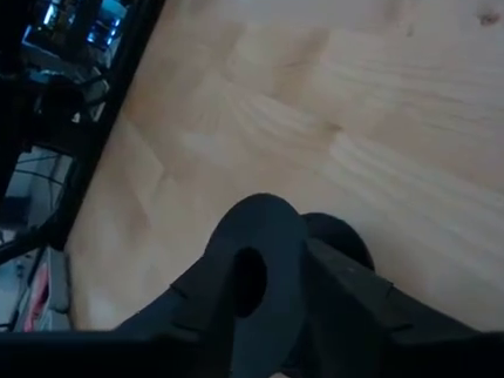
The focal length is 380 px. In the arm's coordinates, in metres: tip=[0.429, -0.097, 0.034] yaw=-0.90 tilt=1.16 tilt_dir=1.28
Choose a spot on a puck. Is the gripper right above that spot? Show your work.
Puck: at (261, 268)
Where the gripper would land: (273, 254)
Error right in the image ≈ -0.005 m
Error up in the image ≈ -0.002 m
Image right, in the arm's axes = (cos(yaw), sin(yaw)) = (cos(-0.90), sin(-0.90)) = (0.622, -0.783)
Image up, in the arm's axes = (-sin(yaw), cos(yaw)) = (0.783, 0.622)
Move = error right × image right + error up × image up = -0.005 × (0.622, -0.783) + (-0.002) × (0.783, 0.622) = (-0.005, 0.003) m
New position = tip + move = (0.429, -0.097) + (-0.005, 0.003) = (0.424, -0.094) m
Distance to move = √((-0.005)² + 0.003²) = 0.006 m
Lined up (within 0.02 m)? 0.006 < 0.02, so yes
